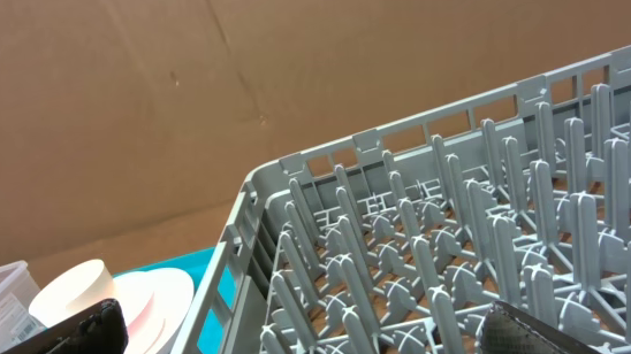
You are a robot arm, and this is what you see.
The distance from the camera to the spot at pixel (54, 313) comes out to 13.2 inches.
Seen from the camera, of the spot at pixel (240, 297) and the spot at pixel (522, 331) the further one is the spot at pixel (240, 297).
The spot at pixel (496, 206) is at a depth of 14.8 inches.
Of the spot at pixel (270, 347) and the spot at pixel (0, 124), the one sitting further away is the spot at pixel (0, 124).
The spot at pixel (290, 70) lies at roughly 22.0 inches from the camera.
